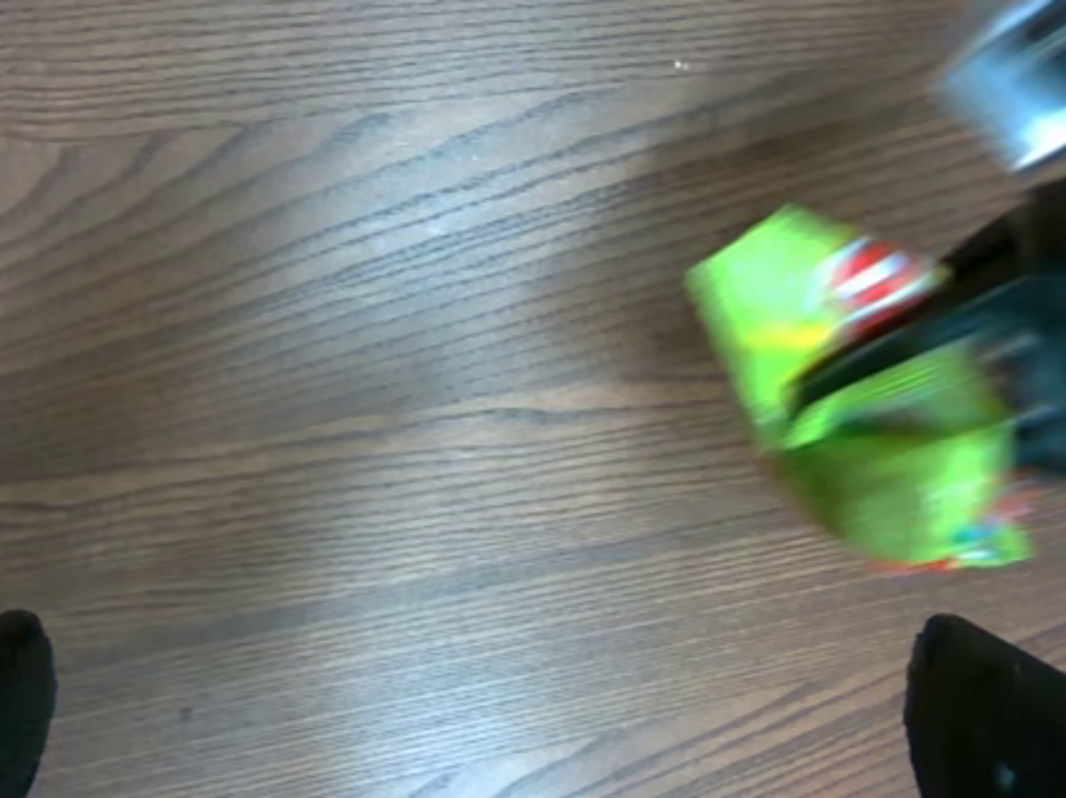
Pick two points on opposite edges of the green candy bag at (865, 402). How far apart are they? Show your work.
Real span ~ 6.8 cm
Edge pixels: (767, 451), (966, 352)
Span in the image = sqrt((966 - 767)**2 + (451 - 352)**2) = 222 px
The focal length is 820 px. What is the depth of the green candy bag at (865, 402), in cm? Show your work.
Depth = focal length * real span / span in the image = 820 * 6.8 / 222 = 25.1 cm
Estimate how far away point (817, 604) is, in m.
0.38
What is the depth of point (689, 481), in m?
0.36
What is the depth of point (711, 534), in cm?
36.9
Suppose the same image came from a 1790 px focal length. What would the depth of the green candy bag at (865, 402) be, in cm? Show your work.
Depth = focal length * real span / span in the image = 1790 * 6.8 / 222 = 54.8 cm
